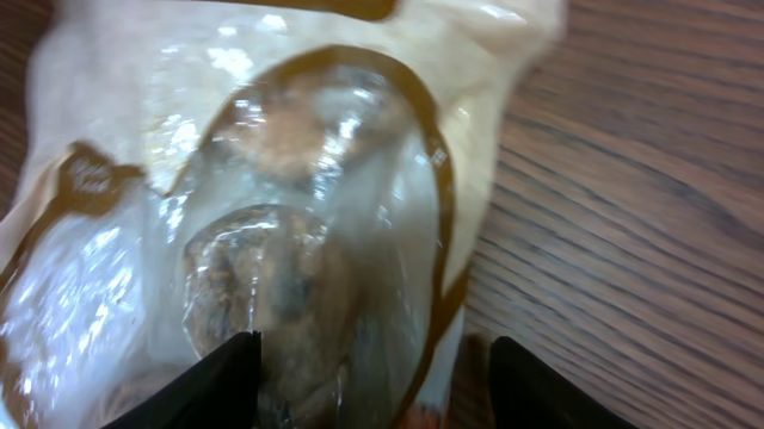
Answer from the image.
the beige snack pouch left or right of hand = Left
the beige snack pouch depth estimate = 0.122m
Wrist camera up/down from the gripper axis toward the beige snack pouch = Up
